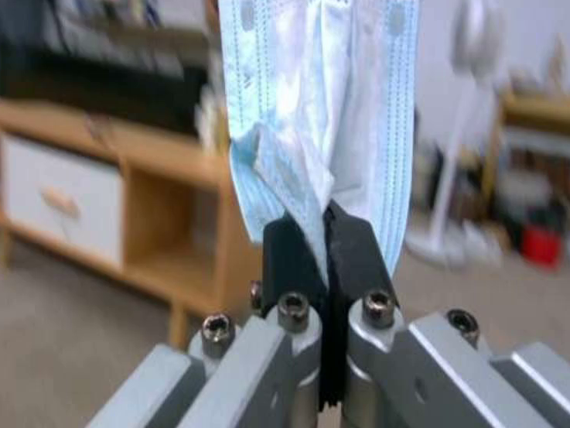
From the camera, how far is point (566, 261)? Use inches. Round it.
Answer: 91
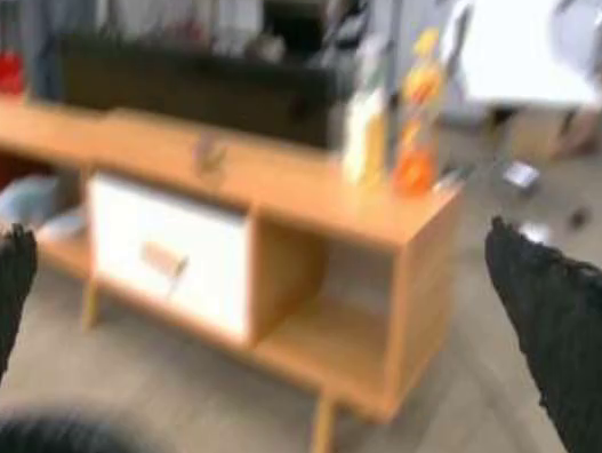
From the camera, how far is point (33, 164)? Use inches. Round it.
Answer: 64
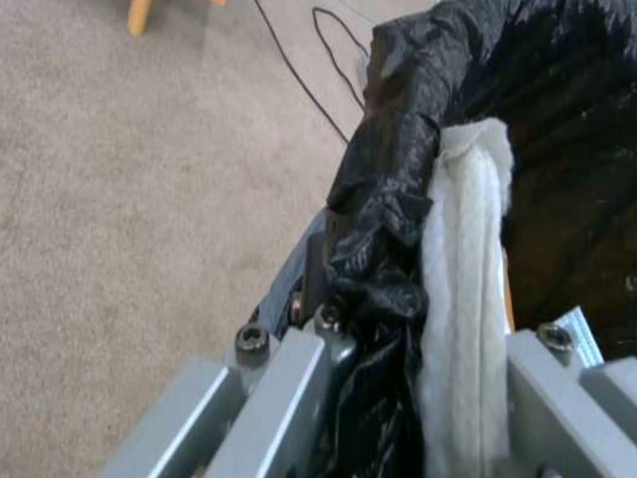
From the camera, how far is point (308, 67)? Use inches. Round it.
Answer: 47
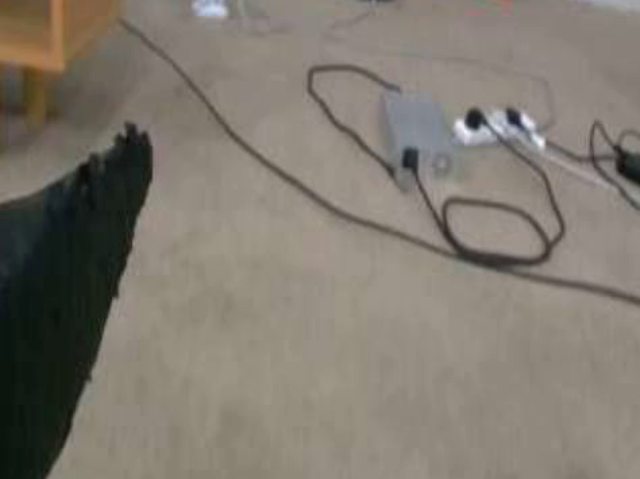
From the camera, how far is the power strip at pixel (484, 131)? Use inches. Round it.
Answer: 55
